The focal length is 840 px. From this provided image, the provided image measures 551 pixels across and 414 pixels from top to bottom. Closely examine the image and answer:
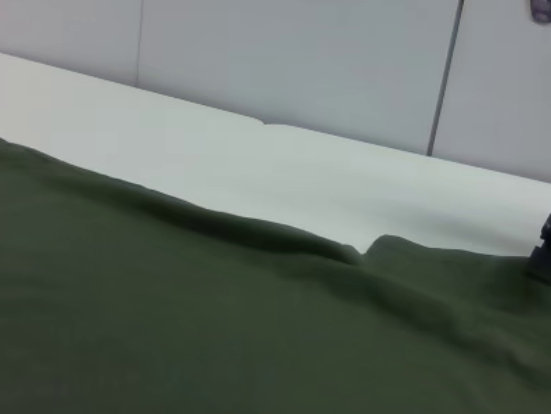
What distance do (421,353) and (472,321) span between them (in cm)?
5.6

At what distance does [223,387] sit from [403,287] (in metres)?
0.170

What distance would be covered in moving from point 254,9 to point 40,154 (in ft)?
1.180

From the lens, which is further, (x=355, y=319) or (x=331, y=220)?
(x=331, y=220)

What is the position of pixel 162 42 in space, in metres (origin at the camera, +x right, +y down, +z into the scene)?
(-0.138, -0.202, 1.030)

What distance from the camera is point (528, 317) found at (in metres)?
0.535

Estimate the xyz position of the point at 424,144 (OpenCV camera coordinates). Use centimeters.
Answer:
(15.8, -6.7, 91.9)

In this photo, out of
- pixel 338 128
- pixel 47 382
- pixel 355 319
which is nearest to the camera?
pixel 47 382

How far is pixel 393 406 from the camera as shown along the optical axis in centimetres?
42.2

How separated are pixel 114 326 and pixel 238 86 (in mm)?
583

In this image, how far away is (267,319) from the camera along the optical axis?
49.2 centimetres

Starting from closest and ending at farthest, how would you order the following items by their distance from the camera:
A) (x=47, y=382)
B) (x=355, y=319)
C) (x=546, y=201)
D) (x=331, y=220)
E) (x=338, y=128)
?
(x=47, y=382) < (x=355, y=319) < (x=331, y=220) < (x=546, y=201) < (x=338, y=128)

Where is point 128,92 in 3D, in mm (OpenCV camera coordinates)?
(-181, -141, 1030)

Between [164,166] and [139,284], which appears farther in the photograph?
[164,166]

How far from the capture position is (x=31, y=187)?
648 millimetres

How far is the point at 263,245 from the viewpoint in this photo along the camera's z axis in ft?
1.937

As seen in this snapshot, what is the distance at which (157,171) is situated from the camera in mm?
741

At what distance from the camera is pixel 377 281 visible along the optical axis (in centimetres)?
54.4

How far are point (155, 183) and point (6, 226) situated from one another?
0.165 meters

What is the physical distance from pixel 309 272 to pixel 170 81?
0.545m

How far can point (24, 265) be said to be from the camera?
0.516m

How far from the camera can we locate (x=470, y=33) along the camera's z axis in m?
0.872
